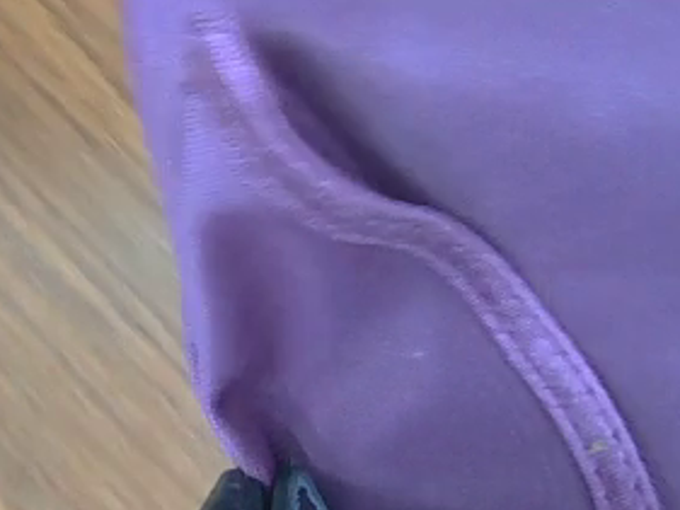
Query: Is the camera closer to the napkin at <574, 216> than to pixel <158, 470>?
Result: yep
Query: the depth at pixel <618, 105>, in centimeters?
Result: Roughly 11.3 cm from the viewpoint.
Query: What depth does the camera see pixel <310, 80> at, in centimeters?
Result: Somewhere near 12.5 cm.
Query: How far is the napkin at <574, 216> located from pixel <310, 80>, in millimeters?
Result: Just about 37 mm.
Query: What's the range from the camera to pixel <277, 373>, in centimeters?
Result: Approximately 13.8 cm.
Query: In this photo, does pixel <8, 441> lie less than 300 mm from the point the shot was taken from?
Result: yep
